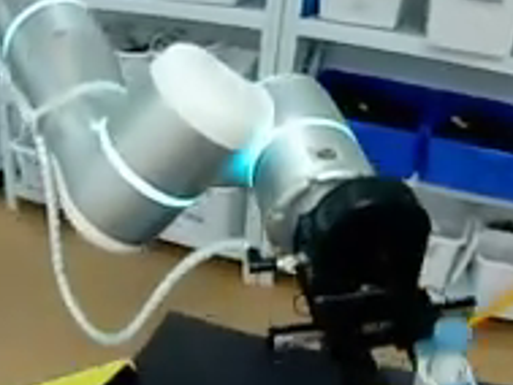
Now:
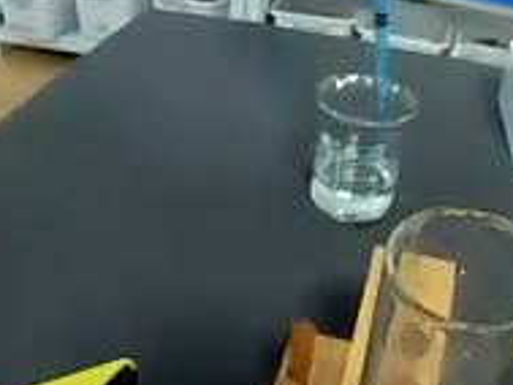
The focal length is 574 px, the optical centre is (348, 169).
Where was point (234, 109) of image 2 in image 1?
out of view
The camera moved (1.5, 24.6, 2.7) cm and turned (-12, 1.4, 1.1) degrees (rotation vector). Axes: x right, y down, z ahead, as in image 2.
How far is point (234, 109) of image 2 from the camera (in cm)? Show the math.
In image 1: out of view, so can't triangulate
Depth: about 49.7 cm
